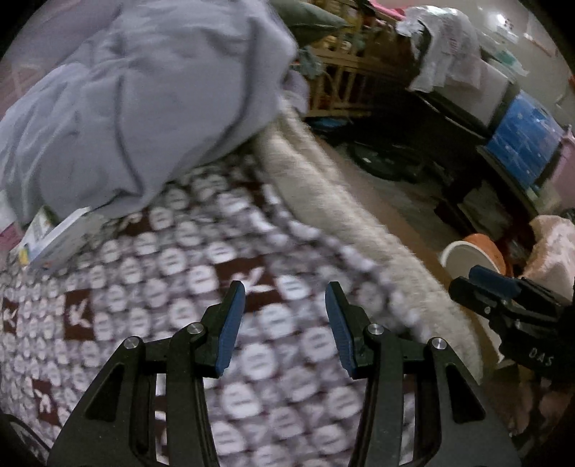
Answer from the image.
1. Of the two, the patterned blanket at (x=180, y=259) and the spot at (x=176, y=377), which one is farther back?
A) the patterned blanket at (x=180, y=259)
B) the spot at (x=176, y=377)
A
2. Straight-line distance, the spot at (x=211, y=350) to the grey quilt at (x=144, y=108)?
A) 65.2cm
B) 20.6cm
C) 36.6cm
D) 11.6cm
B
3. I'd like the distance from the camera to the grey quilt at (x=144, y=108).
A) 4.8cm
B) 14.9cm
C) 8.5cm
B
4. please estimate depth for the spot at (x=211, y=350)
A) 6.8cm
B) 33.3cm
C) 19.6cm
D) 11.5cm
A
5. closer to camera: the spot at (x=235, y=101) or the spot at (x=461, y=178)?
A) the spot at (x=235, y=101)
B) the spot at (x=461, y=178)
A
